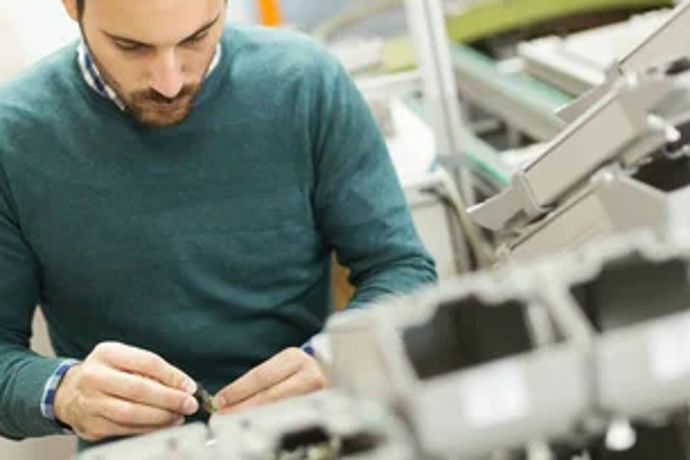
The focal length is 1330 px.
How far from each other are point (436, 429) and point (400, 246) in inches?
39.4

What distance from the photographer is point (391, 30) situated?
189 inches

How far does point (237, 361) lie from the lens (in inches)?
68.4

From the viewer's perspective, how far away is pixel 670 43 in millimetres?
1080

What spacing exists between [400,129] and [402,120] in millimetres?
66

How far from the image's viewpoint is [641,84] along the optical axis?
3.24ft

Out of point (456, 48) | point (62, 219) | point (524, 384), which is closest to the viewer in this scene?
point (524, 384)

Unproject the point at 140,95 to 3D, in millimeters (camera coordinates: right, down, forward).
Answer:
(-246, -162, 1595)

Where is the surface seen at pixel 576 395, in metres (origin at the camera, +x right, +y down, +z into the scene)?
(0.13, 0.09, 0.73)

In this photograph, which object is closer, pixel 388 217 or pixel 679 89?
pixel 679 89

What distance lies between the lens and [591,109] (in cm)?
107

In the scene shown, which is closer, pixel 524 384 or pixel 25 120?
pixel 524 384

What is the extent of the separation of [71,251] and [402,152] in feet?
3.44

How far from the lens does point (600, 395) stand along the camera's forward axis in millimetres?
738

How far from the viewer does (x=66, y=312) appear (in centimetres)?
173

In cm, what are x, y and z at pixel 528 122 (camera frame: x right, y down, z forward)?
(39, -23, 283)

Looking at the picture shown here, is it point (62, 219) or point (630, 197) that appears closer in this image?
point (630, 197)

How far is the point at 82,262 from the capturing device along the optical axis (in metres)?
1.67

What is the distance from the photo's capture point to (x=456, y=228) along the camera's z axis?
2.44 metres

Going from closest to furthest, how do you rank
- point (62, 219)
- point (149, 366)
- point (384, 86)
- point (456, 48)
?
point (149, 366)
point (62, 219)
point (384, 86)
point (456, 48)

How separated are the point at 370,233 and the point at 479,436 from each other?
3.26 ft

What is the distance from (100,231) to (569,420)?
1.02 metres

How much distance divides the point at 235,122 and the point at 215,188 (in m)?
0.09
